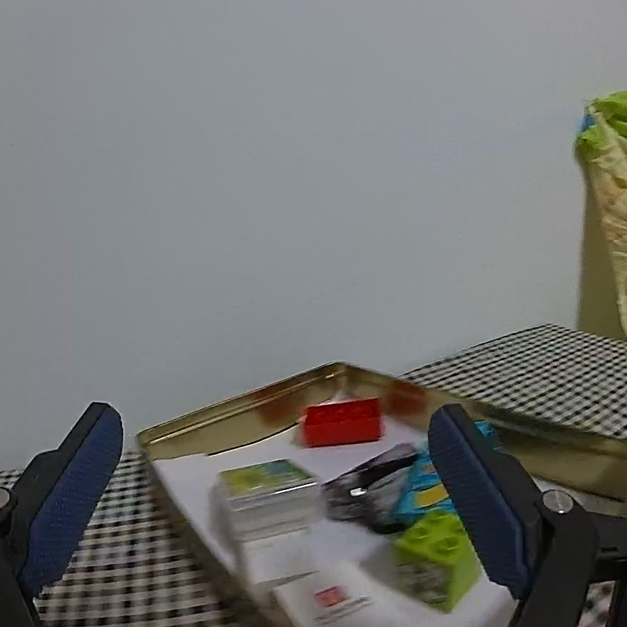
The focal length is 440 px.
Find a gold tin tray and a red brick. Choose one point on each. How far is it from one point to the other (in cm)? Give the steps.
Gold tin tray: at (567, 445), depth ≈ 19.1 cm
Red brick: at (342, 422), depth ≈ 31.6 cm
Offset in the image plane ≈ 11.2 cm
Depth offset = 31.6 - 19.1 = 12.5 cm
Distance = √(offset in the image plane² + depth offset²) = √(11.2² + 12.5²) = 16.8 cm
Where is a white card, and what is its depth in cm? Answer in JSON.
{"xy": [351, 612], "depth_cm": 13.3}
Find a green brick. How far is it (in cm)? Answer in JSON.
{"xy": [437, 558], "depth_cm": 13.9}
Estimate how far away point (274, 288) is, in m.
0.409
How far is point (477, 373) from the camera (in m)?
0.411
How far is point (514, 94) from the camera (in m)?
0.450
